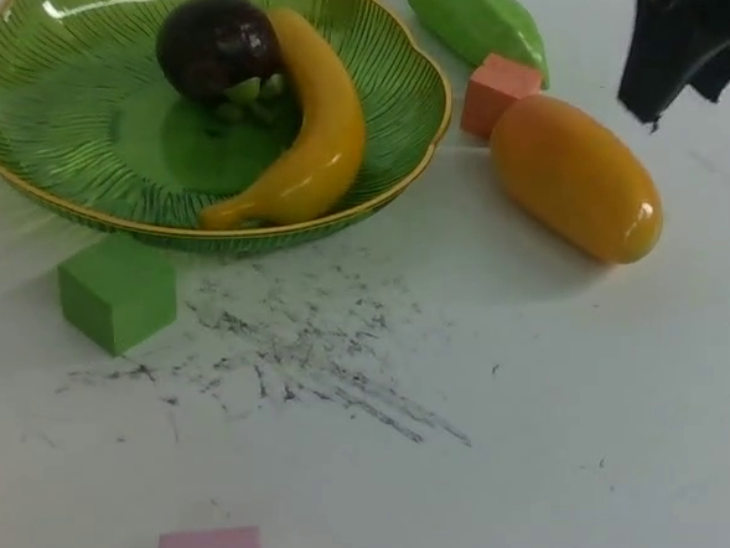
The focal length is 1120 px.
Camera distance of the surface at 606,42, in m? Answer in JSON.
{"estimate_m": 0.729}
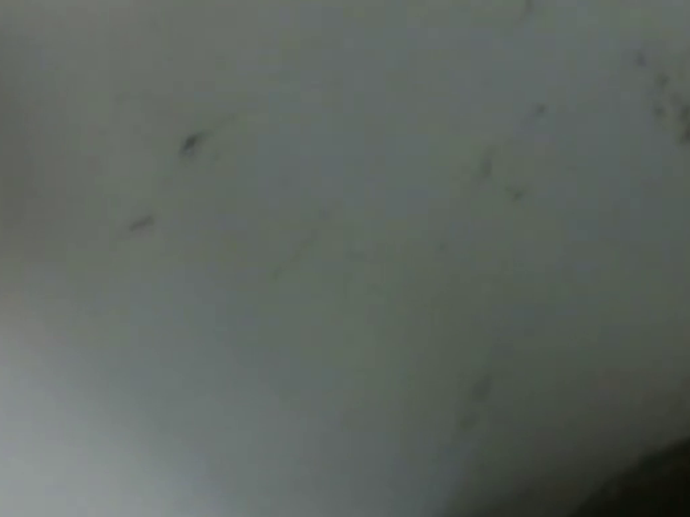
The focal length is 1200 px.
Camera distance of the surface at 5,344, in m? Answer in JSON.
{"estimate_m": 0.111}
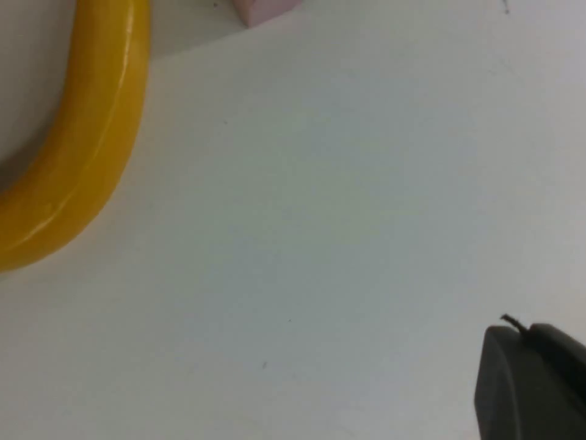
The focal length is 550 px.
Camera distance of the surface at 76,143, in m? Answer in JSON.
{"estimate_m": 0.240}
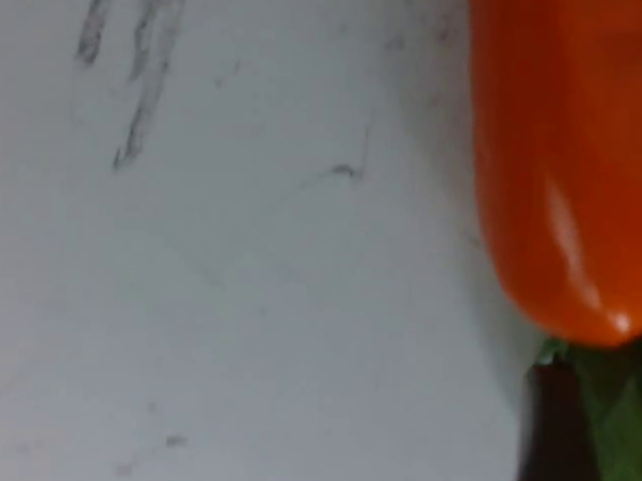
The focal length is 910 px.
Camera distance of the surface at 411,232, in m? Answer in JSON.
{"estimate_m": 0.202}
